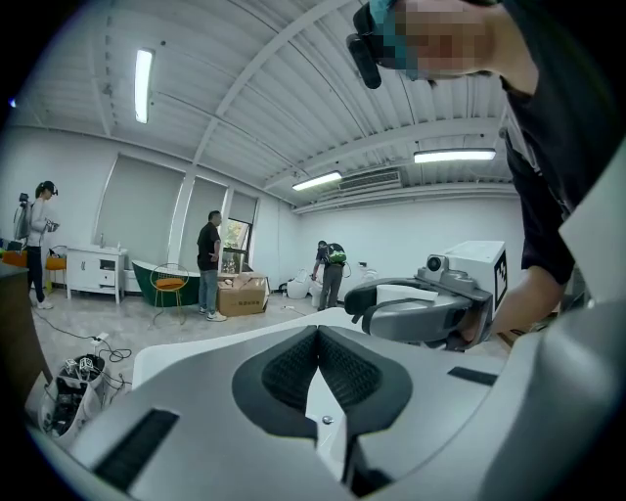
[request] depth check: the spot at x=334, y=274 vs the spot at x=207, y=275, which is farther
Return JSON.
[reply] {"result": "spot at x=334, y=274"}
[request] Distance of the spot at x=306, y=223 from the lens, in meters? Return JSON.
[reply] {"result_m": 5.15}
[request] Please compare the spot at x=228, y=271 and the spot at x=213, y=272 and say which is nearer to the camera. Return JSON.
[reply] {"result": "spot at x=213, y=272"}
